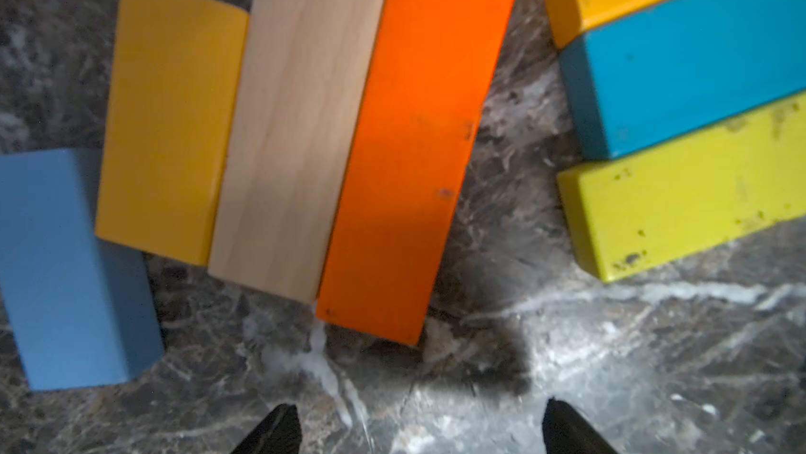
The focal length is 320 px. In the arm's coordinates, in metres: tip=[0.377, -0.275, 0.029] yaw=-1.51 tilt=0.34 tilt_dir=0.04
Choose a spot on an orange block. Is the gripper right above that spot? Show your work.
Orange block: at (448, 5)
Going straight down, the gripper lands at: (416, 393)
Gap right in the image: about 0.008 m
Gap up in the image: about 0.103 m
Image right, in the arm's axes = (cos(yaw), sin(yaw)) = (cos(-1.51), sin(-1.51)) = (0.061, -0.998)
Image up, in the arm's axes = (-sin(yaw), cos(yaw)) = (0.998, 0.061)
Move = gap right * image right + gap up * image up = 0.008 * (0.061, -0.998) + 0.103 * (0.998, 0.061) = (0.103, -0.002) m
Goal = tip + move = (0.377, -0.275) + (0.103, -0.002) = (0.480, -0.277) m
Length of the move = sqrt(0.103^2 + (-0.002)^2) = 0.103 m
Lined up (within 0.02 m)? 0.103 >= 0.02, so no
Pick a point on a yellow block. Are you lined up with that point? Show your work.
Yellow block: at (791, 157)
Going straight down, the gripper lands at: (416, 393)
Gap right in the image: about 0.094 m
Gap up in the image: about 0.068 m
Image right, in the arm's axes = (cos(yaw), sin(yaw)) = (cos(-1.51), sin(-1.51)) = (0.061, -0.998)
Image up, in the arm's axes = (-sin(yaw), cos(yaw)) = (0.998, 0.061)
Move = gap right * image right + gap up * image up = 0.094 * (0.061, -0.998) + 0.068 * (0.998, 0.061) = (0.074, -0.090) m
Goal = tip + move = (0.377, -0.275) + (0.074, -0.090) = (0.451, -0.365) m
Length of the move = sqrt(0.074^2 + (-0.090)^2) = 0.117 m
Lined up (within 0.02 m)? 0.117 >= 0.02, so no
